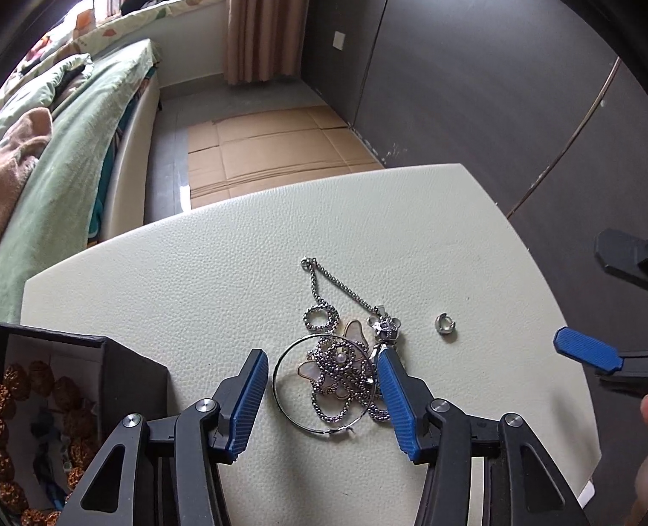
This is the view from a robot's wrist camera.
### Point (390,208): how much farther than point (128,456)? Give it in inches. No need to be exact. Spell it out.
six inches

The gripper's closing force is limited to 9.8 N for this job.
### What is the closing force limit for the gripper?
The closing force limit is 9.8 N.

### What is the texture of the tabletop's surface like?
It has a fine, pebbled grain that looks like leather.

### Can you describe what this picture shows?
A gripper with blue-padded jaws is held over a pale table with a tangle of silver-coloured jewellery and an open black box of brown beads, with a bed and flattened cardboard on the floor behind.

### At what distance from the camera does the pale table near (217,263) appear? Give it in inches. No need to be exact. Spell it out.
six inches

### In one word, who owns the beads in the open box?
Unknown

